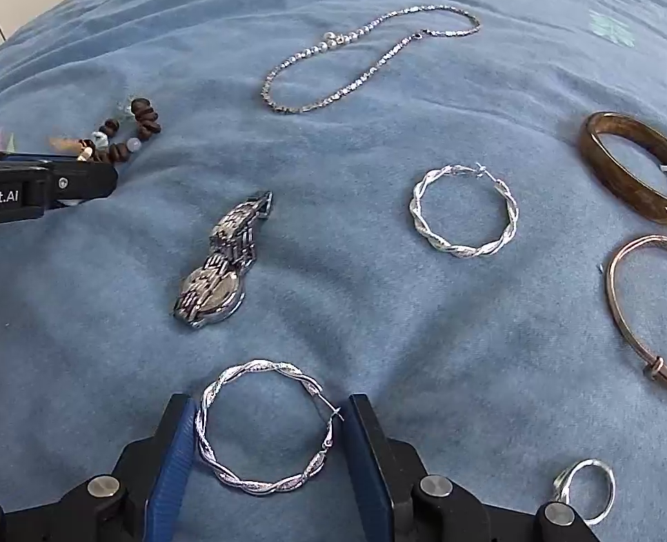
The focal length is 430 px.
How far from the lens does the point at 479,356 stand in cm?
11.6

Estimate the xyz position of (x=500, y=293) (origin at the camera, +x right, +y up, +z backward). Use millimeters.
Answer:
(53, -6, -127)

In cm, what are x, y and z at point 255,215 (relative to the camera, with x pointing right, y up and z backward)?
(-2.8, 2.1, -15.5)

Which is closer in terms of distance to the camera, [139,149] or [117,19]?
[139,149]

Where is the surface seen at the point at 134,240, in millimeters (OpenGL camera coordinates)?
(-77, 13, -154)

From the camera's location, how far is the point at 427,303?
0.127m

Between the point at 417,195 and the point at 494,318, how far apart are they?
0.174 feet

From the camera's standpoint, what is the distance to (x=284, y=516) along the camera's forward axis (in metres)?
0.095

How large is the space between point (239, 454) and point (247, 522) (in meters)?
0.019

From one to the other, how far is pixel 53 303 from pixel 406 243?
0.439 feet

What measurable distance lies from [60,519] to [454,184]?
0.512ft

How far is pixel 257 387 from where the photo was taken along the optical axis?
0.385 feet

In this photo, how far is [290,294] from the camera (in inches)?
5.31

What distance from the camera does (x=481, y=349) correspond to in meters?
0.117

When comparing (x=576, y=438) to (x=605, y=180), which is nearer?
(x=576, y=438)

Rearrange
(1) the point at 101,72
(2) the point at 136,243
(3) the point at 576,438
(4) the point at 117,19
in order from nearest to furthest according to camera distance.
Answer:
(3) the point at 576,438
(2) the point at 136,243
(1) the point at 101,72
(4) the point at 117,19

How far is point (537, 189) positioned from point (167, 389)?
0.150 metres

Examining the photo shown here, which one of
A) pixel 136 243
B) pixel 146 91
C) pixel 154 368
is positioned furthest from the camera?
pixel 146 91

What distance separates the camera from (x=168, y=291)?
5.52 inches

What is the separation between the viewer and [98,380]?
4.76 inches

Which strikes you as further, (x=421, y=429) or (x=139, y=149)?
(x=139, y=149)

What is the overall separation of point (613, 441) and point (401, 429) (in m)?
0.066

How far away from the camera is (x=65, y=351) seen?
0.418 ft
